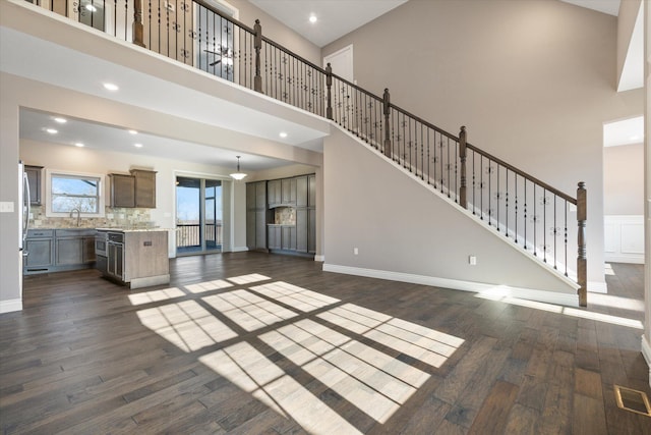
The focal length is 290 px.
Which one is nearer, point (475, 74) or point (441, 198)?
point (441, 198)

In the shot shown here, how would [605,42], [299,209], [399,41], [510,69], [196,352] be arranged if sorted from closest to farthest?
[196,352]
[605,42]
[510,69]
[399,41]
[299,209]

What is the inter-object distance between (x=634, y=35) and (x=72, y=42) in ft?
18.4

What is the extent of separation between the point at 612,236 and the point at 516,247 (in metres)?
4.85

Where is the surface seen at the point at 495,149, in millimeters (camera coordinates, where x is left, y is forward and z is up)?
(-2935, 5004, 1174)

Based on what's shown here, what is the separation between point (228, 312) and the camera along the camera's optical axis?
330cm

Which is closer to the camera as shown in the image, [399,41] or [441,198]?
[441,198]

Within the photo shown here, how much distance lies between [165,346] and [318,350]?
4.22 feet

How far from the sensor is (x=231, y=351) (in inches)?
91.7

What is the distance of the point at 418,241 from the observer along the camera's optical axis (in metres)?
4.70

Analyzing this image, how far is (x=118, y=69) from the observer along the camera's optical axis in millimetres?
3248

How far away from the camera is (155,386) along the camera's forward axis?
1.84 m

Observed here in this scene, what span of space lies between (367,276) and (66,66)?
5002mm

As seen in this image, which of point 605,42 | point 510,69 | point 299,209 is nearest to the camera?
point 605,42

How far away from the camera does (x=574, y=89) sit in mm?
4355

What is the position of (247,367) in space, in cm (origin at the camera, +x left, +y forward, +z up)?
(56, 209, -107)

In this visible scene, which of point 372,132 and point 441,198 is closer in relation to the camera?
point 441,198

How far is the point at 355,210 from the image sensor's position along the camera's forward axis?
556cm

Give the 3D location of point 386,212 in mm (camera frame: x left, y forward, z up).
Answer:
(-1062, 5098, 89)

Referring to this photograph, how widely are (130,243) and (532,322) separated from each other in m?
5.44

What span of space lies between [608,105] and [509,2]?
2364 mm

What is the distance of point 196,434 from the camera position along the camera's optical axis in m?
1.42

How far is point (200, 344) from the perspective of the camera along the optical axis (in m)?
2.46
